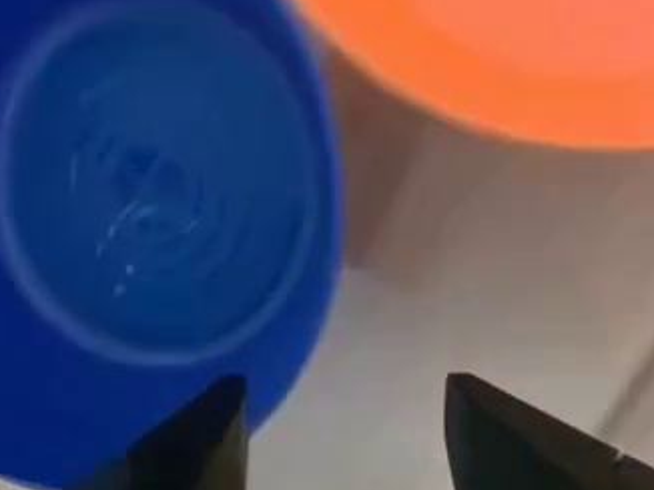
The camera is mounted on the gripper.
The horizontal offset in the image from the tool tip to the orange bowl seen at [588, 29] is 5.1 cm to the right.
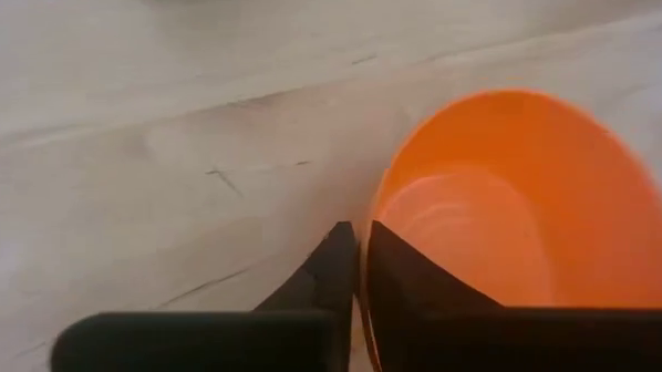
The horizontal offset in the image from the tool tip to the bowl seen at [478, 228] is 5.0 cm to the right.
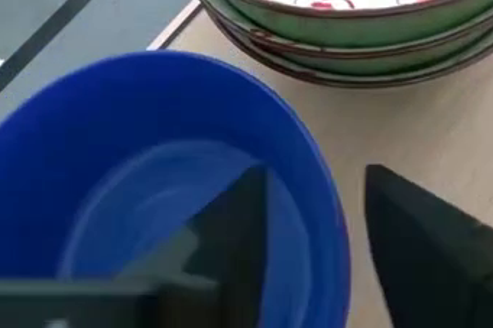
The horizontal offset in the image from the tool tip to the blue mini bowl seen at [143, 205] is 6.1 cm to the left.
